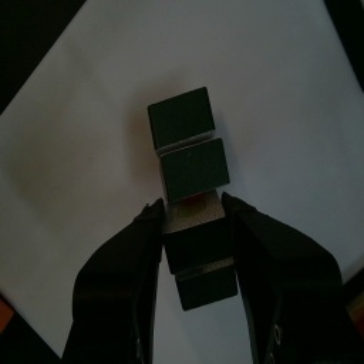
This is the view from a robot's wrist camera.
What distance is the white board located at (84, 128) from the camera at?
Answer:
It's roughly 16.1 centimetres from the lens.
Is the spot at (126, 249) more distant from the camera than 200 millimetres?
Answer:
No
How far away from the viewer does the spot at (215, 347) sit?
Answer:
Roughly 20.8 centimetres from the viewpoint.
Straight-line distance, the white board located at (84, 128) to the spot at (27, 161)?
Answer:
roughly 4.8 centimetres
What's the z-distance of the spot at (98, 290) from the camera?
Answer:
That's 7.0 centimetres.
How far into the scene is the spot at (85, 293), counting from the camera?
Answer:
7.0 centimetres.
